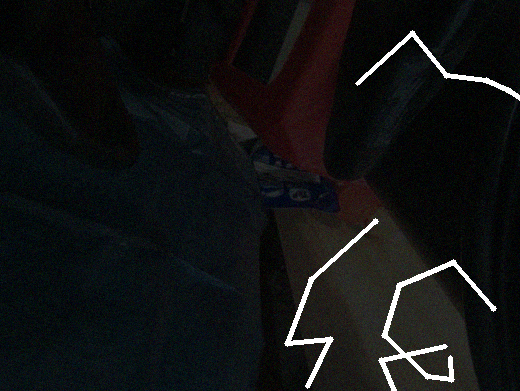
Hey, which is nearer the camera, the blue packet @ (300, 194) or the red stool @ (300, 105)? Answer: the red stool
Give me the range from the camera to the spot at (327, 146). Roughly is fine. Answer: around 4 inches
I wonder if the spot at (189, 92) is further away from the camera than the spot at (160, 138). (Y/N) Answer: Y
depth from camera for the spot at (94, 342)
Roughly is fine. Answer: around 8 inches
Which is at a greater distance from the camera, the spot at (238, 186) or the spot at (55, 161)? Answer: the spot at (238, 186)
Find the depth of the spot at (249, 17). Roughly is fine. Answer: around 26 inches
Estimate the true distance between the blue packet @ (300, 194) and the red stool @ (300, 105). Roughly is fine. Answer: around 18 inches
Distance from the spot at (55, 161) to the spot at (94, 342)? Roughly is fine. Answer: around 7 inches
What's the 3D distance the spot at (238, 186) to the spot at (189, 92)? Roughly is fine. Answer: around 11 inches
